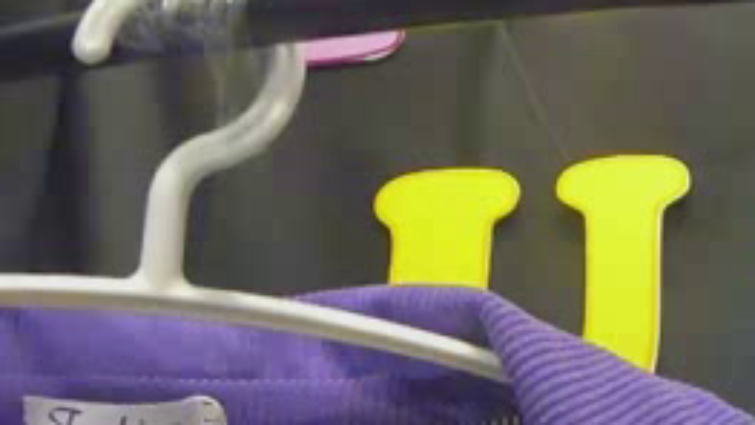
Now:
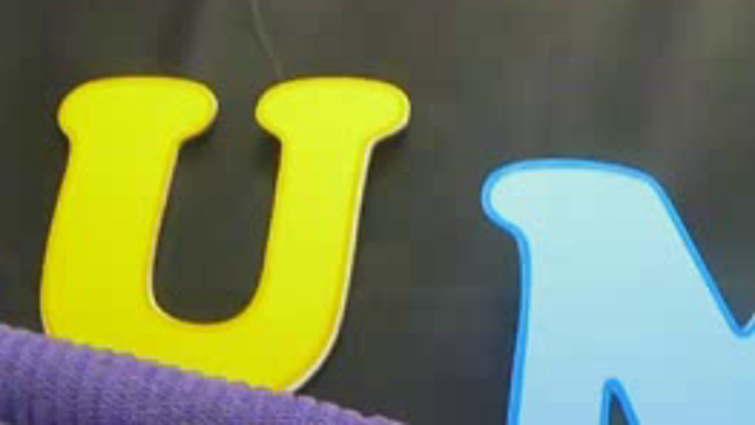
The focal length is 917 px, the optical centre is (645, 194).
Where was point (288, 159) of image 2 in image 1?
[591, 228]
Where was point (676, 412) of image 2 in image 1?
out of view
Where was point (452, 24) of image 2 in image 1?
[709, 97]
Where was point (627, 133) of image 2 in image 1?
out of view
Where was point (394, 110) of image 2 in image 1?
[677, 178]
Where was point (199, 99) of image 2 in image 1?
[502, 183]
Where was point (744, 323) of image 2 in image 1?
out of view
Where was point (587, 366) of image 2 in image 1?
out of view
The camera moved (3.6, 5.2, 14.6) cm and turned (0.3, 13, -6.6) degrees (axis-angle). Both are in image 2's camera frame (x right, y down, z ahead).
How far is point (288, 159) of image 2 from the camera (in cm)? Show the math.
In image 1: (591, 228)
Lens distortion: too large to triangulate
Estimated depth: about 64.8 cm
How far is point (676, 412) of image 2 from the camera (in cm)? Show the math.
In image 1: out of view, so can't triangulate
Estimated depth: about 57.7 cm
